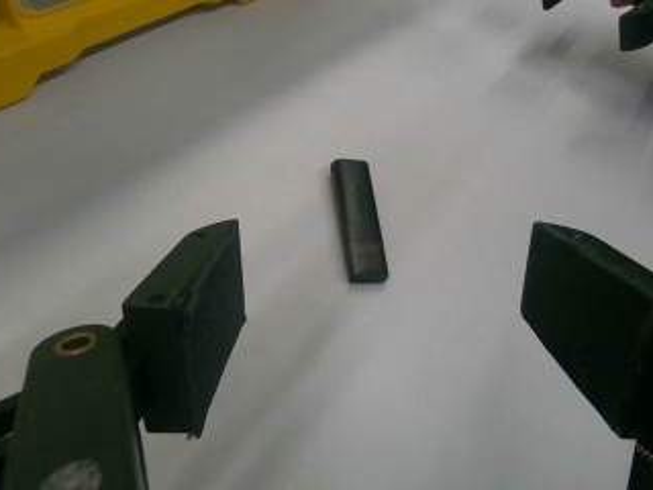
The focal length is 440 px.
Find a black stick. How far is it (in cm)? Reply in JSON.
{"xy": [360, 219], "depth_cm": 19.0}
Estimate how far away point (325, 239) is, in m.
0.192
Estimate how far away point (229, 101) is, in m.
0.225
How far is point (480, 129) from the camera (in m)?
0.264
